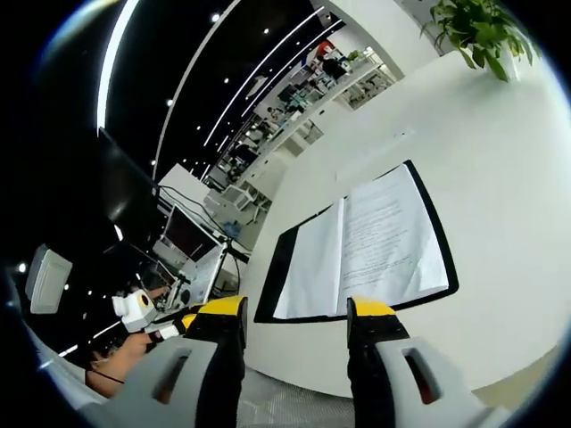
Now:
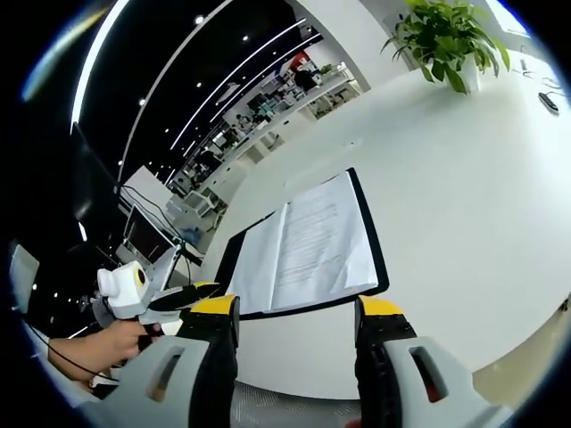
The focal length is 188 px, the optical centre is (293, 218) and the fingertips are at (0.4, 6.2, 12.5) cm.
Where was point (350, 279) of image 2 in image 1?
[424, 281]
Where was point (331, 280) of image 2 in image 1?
[404, 282]
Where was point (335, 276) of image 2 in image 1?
[408, 278]
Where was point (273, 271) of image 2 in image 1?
[336, 272]
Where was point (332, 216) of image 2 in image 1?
[397, 212]
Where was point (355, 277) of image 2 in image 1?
[429, 280]
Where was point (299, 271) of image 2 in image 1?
[367, 272]
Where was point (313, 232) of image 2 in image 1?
[378, 230]
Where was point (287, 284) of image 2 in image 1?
[355, 287]
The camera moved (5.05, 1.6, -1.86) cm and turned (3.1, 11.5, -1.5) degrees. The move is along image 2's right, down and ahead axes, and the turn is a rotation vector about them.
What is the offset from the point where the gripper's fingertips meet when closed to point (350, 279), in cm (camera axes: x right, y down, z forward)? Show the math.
In image 1: (424, 281)
Lens distortion: too large to triangulate
Depth ≈ 23.9 cm
Right of the camera ≈ 7.8 cm
Down from the camera ≈ 8.3 cm
Offset = (right, down, depth) - fingertips = (7.8, 8.3, 23.9) - (0.4, 6.2, 12.5) = (7.4, 2.1, 11.4) cm
Would the fingertips close on that exact spot? no
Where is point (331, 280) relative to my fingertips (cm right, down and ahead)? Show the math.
In image 1: (404, 282)
Lens distortion: too large to triangulate
Depth ≈ 26.2 cm
Right of the camera ≈ 5.6 cm
Down from the camera ≈ 9.2 cm
Offset = (right, down, depth) - fingertips = (5.6, 9.2, 26.2) - (0.4, 6.2, 12.5) = (5.2, 3.0, 13.7) cm
Would the fingertips close on that exact spot? no
